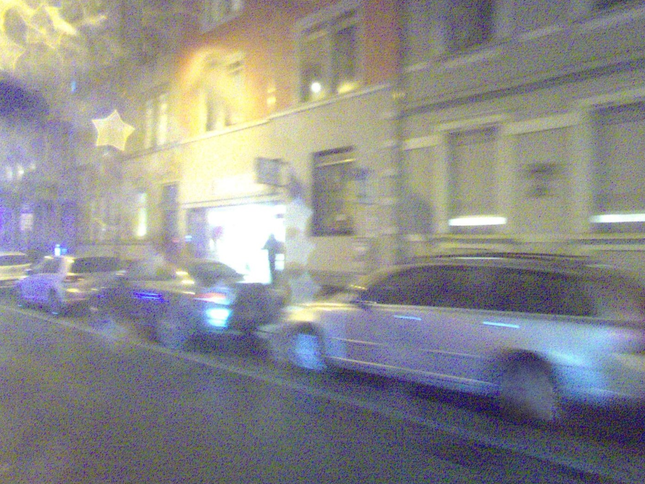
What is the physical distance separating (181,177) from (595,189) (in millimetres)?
12749

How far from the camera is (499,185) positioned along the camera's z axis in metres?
8.82

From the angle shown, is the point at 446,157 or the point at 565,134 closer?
the point at 565,134

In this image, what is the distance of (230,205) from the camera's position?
46.6 feet

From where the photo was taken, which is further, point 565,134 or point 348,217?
point 348,217

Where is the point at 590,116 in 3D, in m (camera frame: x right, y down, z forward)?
(4.46, -2.04, 7.68)

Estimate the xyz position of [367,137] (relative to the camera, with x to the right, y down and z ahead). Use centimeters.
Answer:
(102, -233, 1055)

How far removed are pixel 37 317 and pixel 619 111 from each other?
12.6 meters

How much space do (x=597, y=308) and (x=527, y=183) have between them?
4.97 metres

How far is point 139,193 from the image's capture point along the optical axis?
60.9 ft

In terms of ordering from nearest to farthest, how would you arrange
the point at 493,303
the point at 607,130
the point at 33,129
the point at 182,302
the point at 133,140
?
the point at 493,303 → the point at 182,302 → the point at 607,130 → the point at 133,140 → the point at 33,129

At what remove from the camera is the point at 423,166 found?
9754 millimetres

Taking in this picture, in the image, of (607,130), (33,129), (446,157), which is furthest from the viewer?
(33,129)

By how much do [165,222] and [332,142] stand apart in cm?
861

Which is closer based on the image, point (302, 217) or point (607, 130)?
point (607, 130)

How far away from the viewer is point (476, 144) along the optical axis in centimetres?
916

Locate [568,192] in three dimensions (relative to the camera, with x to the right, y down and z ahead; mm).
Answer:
(4190, -818, 7863)

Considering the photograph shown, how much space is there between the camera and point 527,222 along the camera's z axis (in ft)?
27.3

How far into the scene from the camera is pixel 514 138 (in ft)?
27.8

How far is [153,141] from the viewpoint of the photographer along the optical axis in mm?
17536

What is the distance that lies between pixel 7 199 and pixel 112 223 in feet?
41.8

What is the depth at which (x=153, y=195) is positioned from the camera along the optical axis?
1748cm

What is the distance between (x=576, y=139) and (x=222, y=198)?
9925mm
